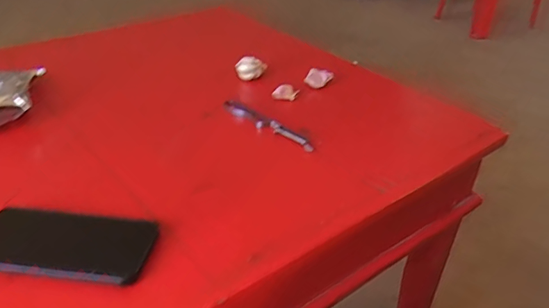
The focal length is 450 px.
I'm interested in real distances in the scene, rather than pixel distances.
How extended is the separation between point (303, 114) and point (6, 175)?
387mm

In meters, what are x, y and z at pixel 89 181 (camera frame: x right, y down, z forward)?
(-0.209, 0.031, 0.513)

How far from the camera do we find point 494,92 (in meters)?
1.652

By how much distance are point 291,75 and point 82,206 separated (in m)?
0.387

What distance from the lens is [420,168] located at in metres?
0.557

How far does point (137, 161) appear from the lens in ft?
1.787

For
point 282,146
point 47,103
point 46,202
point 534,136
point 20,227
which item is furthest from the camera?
point 534,136

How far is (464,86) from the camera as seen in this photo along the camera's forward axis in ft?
5.477

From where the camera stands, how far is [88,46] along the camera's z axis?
2.665 ft

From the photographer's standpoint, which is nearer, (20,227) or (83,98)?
(20,227)

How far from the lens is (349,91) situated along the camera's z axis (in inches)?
26.96

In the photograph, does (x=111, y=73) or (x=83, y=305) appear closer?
(x=83, y=305)

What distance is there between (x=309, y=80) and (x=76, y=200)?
39.2 cm

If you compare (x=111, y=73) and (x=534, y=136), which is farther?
(x=534, y=136)

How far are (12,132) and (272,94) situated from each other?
0.358 m

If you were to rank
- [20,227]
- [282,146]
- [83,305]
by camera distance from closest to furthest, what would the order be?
[83,305], [20,227], [282,146]

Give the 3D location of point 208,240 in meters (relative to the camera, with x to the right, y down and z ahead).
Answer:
(-0.064, 0.085, 0.443)

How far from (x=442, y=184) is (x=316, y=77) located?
0.849 feet

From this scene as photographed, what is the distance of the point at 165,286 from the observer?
39.2 cm

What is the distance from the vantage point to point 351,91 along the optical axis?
682mm

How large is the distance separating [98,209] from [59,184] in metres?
0.066

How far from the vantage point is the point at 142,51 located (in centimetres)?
78.4

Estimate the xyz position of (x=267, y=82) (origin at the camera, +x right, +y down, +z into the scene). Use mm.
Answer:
(-12, -116, 736)
